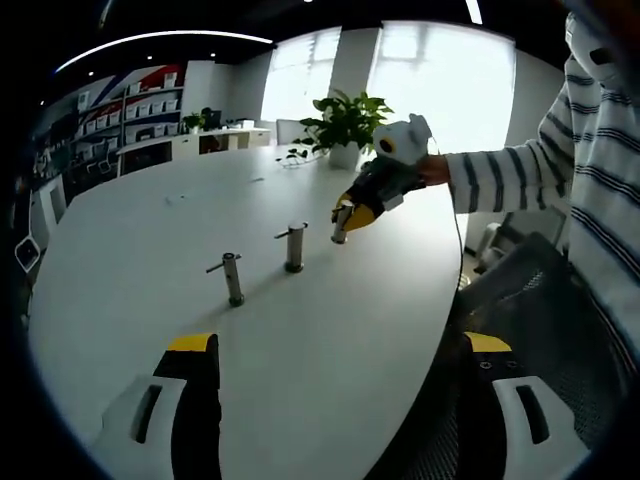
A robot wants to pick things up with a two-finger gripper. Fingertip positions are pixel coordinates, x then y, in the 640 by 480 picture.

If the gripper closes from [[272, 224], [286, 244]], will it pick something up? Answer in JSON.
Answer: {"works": false, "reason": "finger_hits_object"}

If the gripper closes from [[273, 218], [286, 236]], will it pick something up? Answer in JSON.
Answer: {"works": false, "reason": "misses"}

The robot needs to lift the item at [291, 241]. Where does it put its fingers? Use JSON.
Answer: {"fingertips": [[269, 244], [317, 251]]}

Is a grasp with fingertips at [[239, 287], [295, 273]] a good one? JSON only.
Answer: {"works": false, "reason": "finger_hits_object"}

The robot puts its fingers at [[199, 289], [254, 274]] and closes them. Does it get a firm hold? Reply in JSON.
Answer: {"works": true}

